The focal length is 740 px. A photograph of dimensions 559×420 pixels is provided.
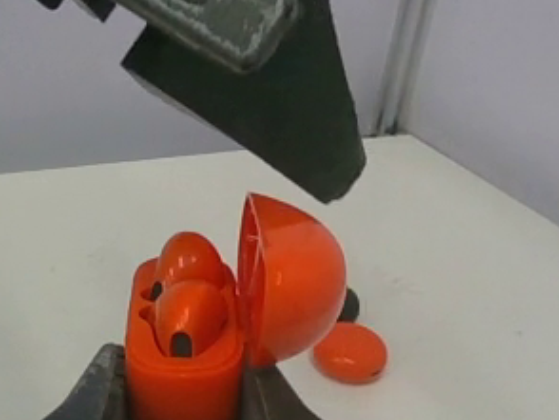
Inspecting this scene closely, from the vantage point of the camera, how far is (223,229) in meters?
0.638

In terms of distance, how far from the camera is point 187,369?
11.5 cm

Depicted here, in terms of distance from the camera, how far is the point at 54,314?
1.623ft

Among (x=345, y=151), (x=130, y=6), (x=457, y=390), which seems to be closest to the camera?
(x=130, y=6)

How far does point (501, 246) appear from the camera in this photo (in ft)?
2.274

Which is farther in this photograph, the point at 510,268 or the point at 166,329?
the point at 510,268

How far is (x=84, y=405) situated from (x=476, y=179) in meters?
0.758

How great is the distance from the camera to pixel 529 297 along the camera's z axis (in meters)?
0.617

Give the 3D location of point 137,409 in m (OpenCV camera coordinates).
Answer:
(-0.023, 0.033, 0.118)

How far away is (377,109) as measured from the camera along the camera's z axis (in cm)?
97.9

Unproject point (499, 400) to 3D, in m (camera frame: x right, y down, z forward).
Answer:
(0.143, 0.125, 0.494)

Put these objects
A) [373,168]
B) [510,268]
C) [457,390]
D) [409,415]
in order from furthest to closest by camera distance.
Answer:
[373,168] > [510,268] > [457,390] > [409,415]

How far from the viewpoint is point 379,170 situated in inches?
31.73

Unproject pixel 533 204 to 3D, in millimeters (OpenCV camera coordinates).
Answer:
(262, -4, 806)

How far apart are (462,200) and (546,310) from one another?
0.189 metres

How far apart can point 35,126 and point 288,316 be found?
0.696 m

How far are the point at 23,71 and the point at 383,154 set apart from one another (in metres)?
0.395

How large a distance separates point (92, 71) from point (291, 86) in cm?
61.8

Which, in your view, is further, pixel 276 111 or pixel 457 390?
pixel 457 390

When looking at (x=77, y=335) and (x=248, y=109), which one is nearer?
(x=248, y=109)

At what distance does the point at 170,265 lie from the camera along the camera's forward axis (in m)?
0.137

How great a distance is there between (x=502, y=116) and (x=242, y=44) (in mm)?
762

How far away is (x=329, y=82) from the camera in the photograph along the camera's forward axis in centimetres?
18.6
